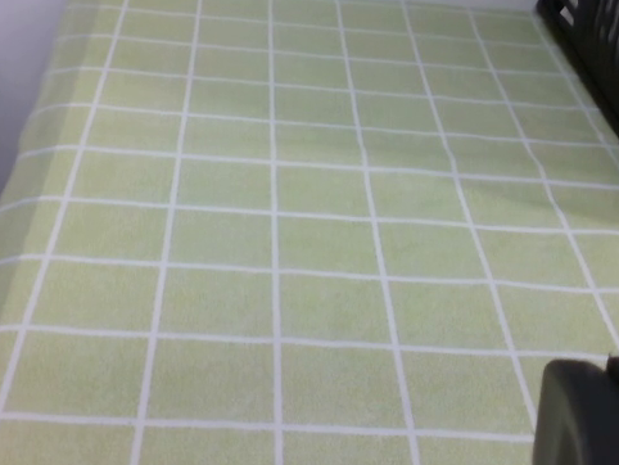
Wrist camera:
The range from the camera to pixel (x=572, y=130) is 47.0 cm.
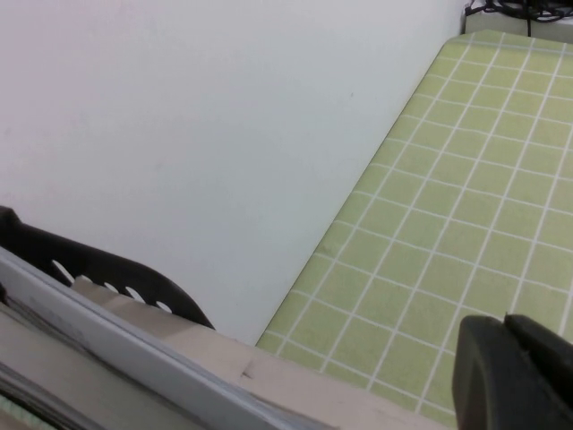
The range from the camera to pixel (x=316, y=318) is 46.6 cm.
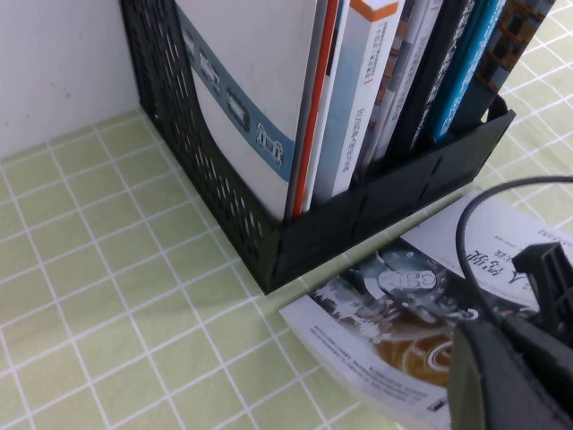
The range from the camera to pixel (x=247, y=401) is 43.7 cm.
